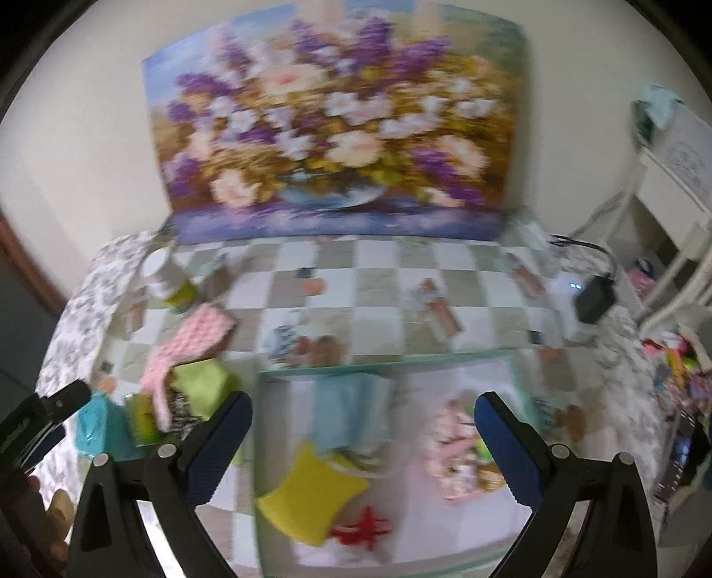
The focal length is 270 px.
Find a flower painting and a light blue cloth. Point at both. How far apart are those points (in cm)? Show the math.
Flower painting: pixel (342, 115), depth ~ 30.6 cm
Light blue cloth: pixel (352, 404), depth ~ 25.3 cm
Gap in the image plane ~ 36.2 cm
Depth gap = 30.6 - 25.3 = 5.3 cm
Straight-line distance = sqrt(gap in the image plane**2 + depth gap**2) = sqrt(36.2**2 + 5.3**2) = 36.6 cm
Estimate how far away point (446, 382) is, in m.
0.30
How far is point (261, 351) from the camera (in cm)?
32.8
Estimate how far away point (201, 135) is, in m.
0.31
